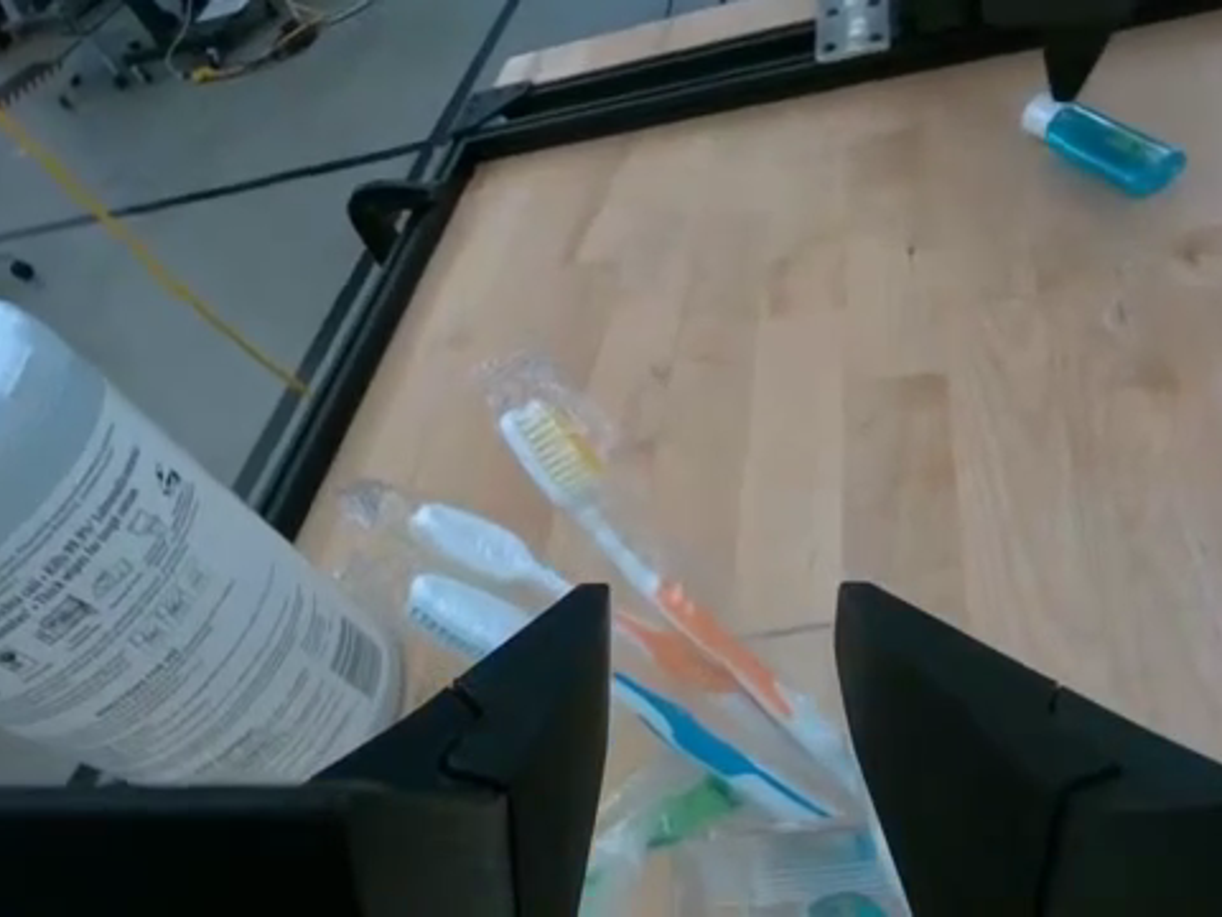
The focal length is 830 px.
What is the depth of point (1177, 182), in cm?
41.9
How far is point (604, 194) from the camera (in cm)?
57.9
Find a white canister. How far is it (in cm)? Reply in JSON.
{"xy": [62, 587], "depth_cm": 23.4}
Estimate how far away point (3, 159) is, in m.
3.941
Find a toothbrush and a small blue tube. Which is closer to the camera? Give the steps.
Toothbrush: pixel (469, 620), depth: about 19.3 cm
Small blue tube: pixel (1121, 154), depth: about 41.8 cm
Comparison: 19.3 < 41.8
Closer to the camera: toothbrush
